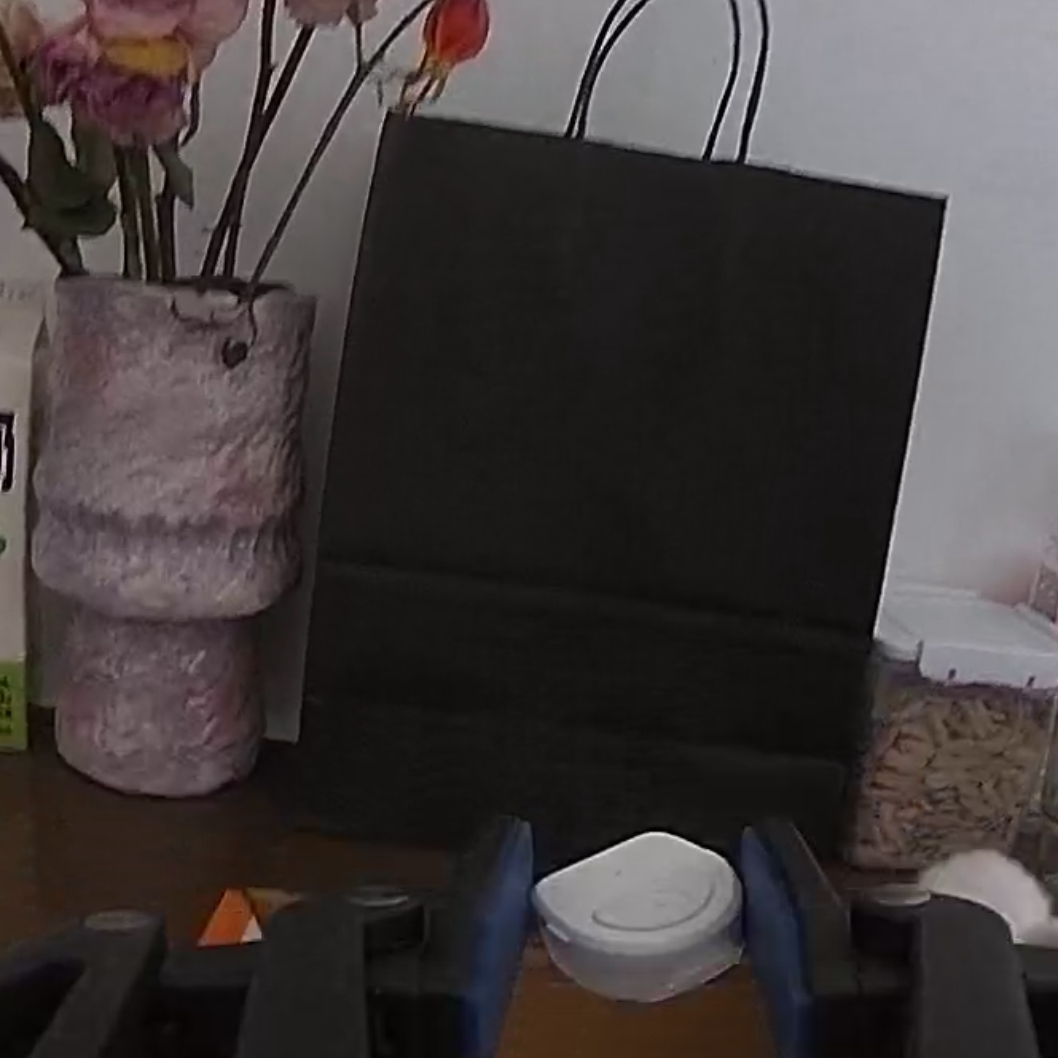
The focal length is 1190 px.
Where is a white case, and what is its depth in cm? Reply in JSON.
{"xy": [639, 909], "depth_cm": 12.6}
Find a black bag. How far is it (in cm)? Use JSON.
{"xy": [620, 507], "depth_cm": 52.2}
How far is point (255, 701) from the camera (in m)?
0.573
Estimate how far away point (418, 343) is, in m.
0.501
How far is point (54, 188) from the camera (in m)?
0.456
